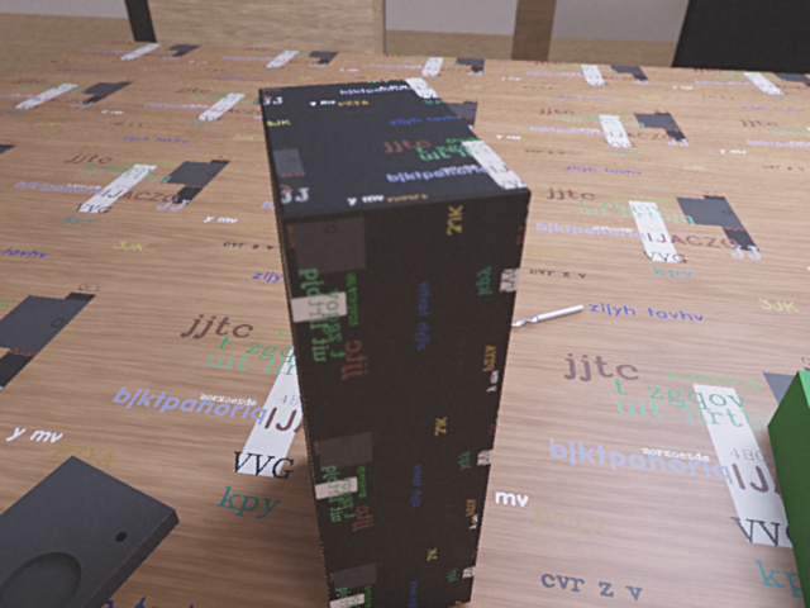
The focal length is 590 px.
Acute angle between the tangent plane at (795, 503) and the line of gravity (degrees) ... 0
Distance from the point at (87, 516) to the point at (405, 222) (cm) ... 19.5
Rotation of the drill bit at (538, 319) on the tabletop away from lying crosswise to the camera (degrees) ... 21
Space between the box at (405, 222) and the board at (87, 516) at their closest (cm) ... 5.4
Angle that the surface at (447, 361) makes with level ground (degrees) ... 90
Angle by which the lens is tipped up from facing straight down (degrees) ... 54
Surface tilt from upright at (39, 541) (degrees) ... 90
